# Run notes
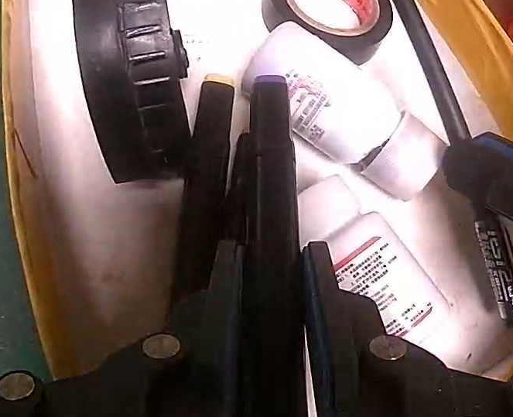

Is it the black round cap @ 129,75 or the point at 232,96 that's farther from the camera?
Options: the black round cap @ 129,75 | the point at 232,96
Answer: the point at 232,96
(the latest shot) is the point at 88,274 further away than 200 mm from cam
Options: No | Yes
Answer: No
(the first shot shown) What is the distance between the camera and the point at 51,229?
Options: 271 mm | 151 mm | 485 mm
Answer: 151 mm
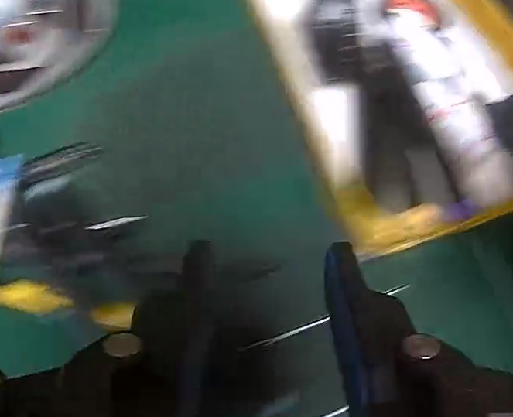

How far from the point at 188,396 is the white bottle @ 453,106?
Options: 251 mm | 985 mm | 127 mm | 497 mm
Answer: 251 mm
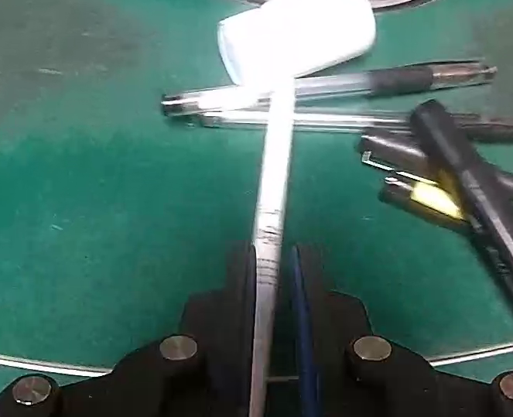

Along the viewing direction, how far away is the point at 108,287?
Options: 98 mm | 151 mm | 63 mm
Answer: 151 mm
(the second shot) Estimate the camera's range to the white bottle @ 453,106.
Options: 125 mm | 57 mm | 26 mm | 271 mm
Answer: 271 mm
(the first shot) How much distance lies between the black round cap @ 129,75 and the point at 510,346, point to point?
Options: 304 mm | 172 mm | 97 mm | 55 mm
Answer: 172 mm
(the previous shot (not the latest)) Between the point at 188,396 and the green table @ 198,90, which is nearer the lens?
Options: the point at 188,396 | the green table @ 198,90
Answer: the point at 188,396
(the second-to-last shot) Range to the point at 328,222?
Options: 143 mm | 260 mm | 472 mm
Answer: 260 mm
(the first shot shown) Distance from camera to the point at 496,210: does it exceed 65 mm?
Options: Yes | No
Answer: Yes
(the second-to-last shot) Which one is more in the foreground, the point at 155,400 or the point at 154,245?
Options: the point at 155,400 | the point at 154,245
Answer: the point at 155,400
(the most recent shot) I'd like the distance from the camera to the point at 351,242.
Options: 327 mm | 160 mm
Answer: 160 mm
